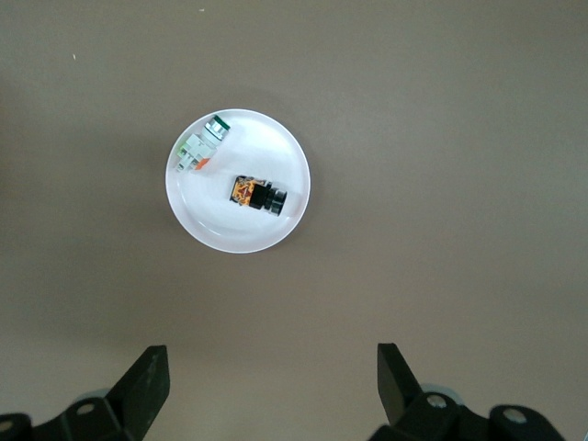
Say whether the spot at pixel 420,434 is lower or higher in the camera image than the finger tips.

lower

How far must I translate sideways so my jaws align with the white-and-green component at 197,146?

left by 10.5 centimeters

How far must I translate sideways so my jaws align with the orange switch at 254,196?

left by 3.8 centimeters

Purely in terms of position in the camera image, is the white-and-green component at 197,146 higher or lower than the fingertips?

higher

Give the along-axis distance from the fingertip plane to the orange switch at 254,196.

28.7 centimeters

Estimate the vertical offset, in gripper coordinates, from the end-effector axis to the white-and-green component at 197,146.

up by 11.9 centimeters

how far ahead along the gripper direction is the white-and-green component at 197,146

27.7 centimeters

